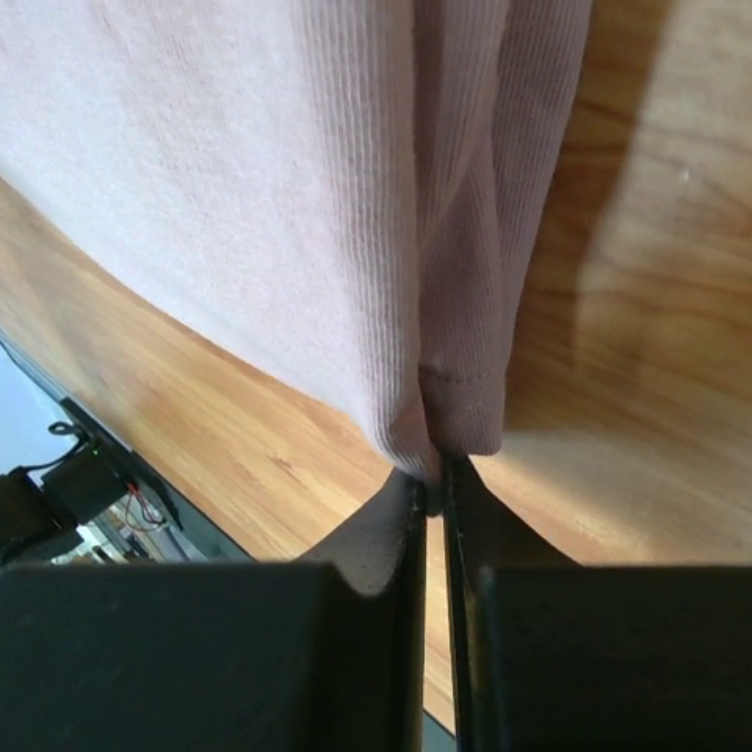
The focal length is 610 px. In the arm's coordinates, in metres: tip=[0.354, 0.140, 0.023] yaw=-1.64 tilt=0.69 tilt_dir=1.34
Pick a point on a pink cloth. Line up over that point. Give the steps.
Pink cloth: pixel (278, 148)
Going straight down, the gripper lands at: (464, 430)
Error right in the image: about -0.029 m
Error up in the image: about 0.072 m
Image right, in the arm's axes = (cos(yaw), sin(yaw)) = (cos(-1.64), sin(-1.64)) = (-0.069, -0.998)
Image up, in the arm's axes = (-sin(yaw), cos(yaw)) = (0.998, -0.069)
Move = error right * image right + error up * image up = -0.029 * (-0.069, -0.998) + 0.072 * (0.998, -0.069) = (0.074, 0.024) m
Goal = tip + move = (0.354, 0.140) + (0.074, 0.024) = (0.428, 0.164) m
Distance to move = sqrt(0.074^2 + 0.024^2) = 0.078 m
Already lined up (within 0.02 m)? 0.078 >= 0.02, so no
